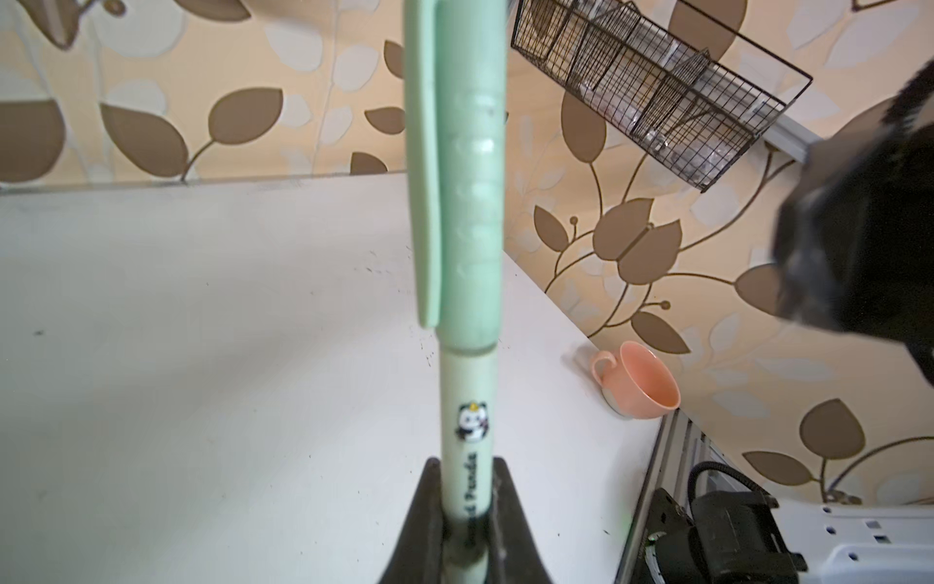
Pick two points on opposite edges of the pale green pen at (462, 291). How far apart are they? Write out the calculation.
True size: about 1.5 cm
Edges: (417, 291), (501, 291)
Size in pixels = 501 - 417 = 84 px
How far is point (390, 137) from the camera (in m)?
0.693
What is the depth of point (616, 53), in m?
0.476
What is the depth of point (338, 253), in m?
0.498
